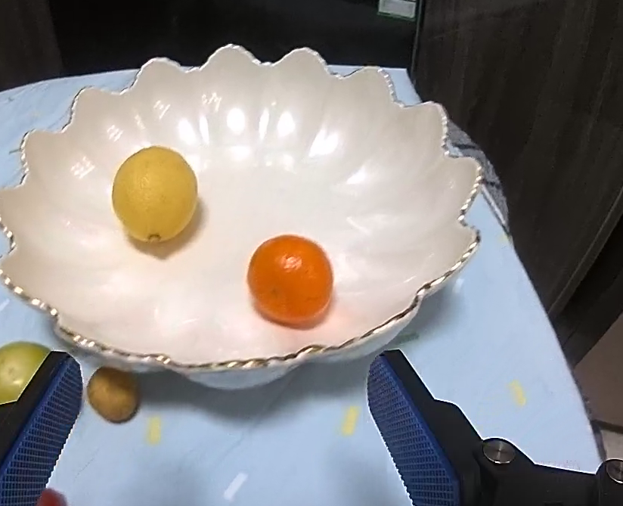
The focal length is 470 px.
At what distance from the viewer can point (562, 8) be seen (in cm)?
40.0

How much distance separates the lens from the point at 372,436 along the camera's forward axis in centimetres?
21.3

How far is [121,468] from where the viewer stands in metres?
0.191

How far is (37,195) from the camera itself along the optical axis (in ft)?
0.822

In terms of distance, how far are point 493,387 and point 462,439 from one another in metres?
0.167

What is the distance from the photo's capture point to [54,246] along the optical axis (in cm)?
24.4

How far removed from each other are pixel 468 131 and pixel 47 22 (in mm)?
682

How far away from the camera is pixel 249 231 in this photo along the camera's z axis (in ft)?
0.973

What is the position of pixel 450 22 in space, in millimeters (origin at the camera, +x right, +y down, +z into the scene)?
(166, -253, 463)

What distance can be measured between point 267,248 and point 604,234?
557 mm

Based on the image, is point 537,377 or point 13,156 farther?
point 13,156

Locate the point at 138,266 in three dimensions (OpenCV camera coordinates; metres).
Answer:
(-0.104, 0.009, 0.269)

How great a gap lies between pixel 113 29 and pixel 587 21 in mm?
651

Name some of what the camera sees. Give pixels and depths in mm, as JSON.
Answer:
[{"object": "mandarin", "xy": [289, 280], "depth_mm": 225}, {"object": "bowl", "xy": [36, 195], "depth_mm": 250}, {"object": "lemon", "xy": [155, 195], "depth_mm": 252}]

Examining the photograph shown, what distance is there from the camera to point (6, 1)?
54.9cm

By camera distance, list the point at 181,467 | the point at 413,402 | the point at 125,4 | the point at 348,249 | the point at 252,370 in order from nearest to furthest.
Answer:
the point at 413,402
the point at 252,370
the point at 181,467
the point at 348,249
the point at 125,4

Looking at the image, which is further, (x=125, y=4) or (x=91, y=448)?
(x=125, y=4)

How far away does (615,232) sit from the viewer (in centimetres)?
56.6
